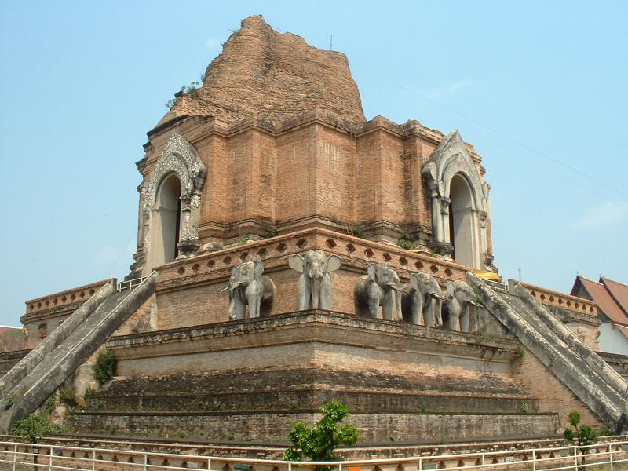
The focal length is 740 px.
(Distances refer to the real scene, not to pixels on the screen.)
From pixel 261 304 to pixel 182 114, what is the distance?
9.10 meters

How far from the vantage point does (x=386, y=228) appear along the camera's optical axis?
821 inches

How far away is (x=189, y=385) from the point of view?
1500 cm

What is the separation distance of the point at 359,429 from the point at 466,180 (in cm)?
1338

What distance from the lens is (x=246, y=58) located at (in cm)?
2555

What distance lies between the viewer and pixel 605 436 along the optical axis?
574 inches

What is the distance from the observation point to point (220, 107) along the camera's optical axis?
2406 cm

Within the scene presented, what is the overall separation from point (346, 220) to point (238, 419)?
936cm

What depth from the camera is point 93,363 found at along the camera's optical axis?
17188mm

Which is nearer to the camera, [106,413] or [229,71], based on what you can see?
[106,413]

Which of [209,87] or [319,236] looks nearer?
[319,236]

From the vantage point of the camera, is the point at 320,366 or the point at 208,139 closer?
the point at 320,366

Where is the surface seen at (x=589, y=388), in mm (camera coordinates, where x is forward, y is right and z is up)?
(16281, 6040, -3369)

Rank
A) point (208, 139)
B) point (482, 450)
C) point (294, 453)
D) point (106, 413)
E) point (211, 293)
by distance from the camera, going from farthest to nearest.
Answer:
point (208, 139) → point (211, 293) → point (106, 413) → point (482, 450) → point (294, 453)

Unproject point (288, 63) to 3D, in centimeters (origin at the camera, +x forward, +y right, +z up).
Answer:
(2597, -89, 603)

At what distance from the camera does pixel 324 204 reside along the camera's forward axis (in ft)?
67.5

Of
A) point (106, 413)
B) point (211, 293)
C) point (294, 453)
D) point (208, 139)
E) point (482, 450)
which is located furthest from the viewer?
point (208, 139)

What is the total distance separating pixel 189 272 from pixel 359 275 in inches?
180

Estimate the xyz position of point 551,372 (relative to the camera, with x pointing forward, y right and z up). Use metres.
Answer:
(17.09, 5.47, -3.16)

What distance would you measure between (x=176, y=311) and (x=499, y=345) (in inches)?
322

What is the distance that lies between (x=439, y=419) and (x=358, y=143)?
34.6ft

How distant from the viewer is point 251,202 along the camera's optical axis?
20.8 meters

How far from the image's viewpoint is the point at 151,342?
1647 centimetres
